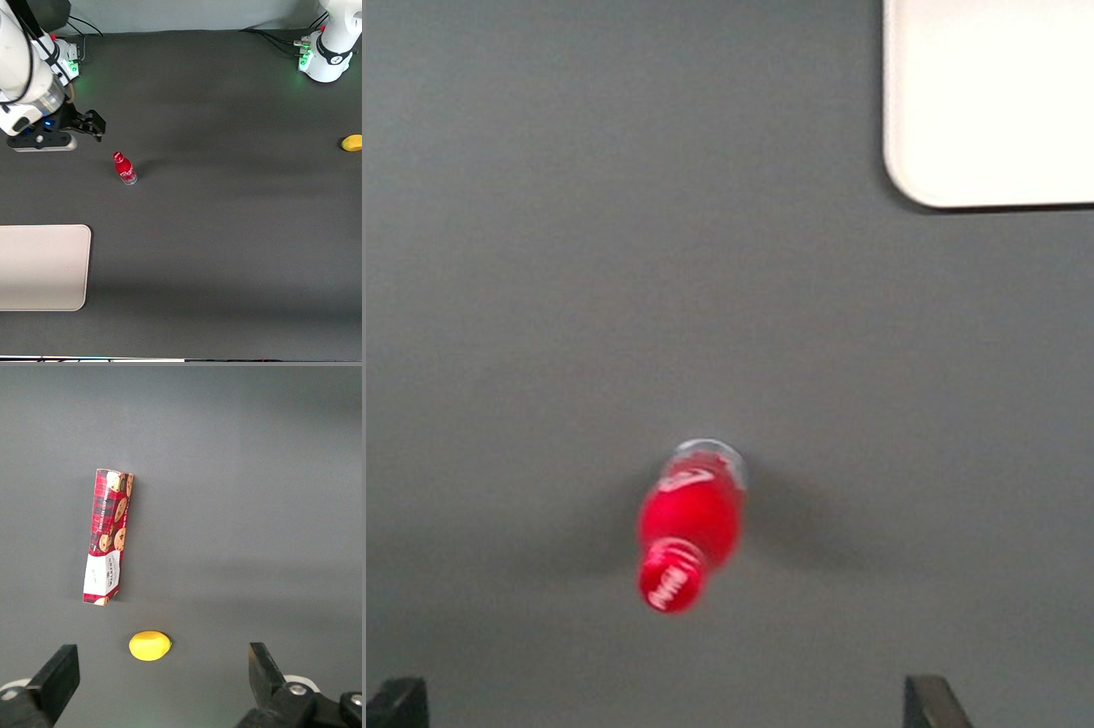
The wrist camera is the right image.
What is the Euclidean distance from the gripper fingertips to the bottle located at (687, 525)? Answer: about 222 millimeters
